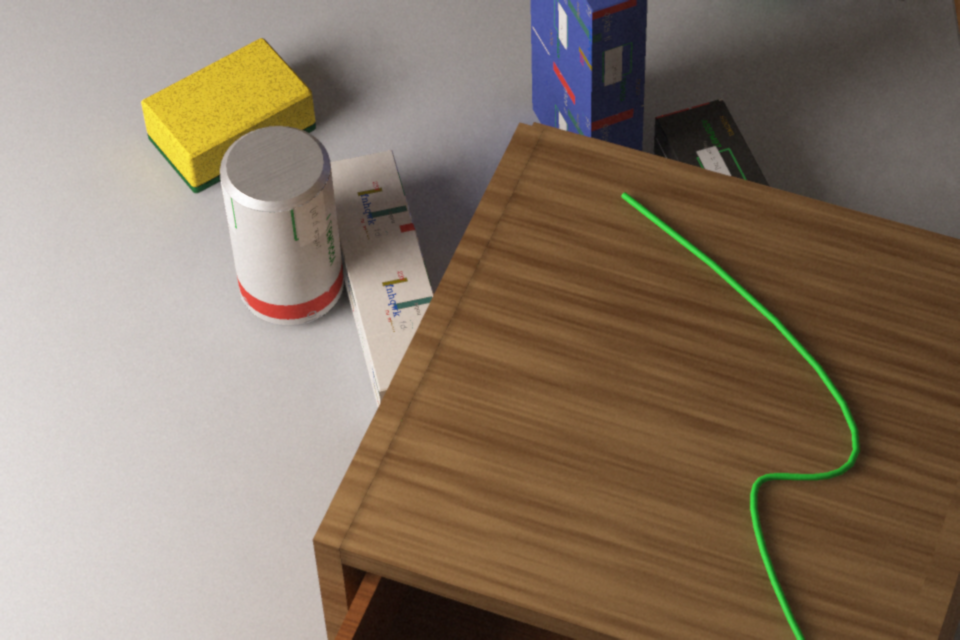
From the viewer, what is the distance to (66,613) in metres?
1.50

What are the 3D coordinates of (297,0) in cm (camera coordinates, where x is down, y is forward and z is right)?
(-22.0, 178.8, -12.6)

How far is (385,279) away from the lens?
1.60 meters

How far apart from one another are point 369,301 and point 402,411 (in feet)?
0.82

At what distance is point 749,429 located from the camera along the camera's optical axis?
52.42 inches

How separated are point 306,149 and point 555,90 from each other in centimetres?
19.1

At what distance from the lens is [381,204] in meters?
1.63

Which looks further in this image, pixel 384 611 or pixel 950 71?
pixel 950 71

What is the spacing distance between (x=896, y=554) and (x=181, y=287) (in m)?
0.55

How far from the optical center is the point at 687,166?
56.56 inches

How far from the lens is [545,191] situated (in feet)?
4.69

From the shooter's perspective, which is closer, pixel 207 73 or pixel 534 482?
pixel 534 482

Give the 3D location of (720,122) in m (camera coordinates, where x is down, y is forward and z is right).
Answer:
(-0.127, 1.666, 0.154)

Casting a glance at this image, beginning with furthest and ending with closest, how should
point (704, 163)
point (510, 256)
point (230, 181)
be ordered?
point (704, 163) > point (230, 181) > point (510, 256)

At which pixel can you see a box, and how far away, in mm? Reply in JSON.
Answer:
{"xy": [380, 261], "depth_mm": 1604}

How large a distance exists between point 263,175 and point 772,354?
13.74 inches

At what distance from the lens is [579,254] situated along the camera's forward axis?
4.600 feet

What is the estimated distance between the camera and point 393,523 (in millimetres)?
1304
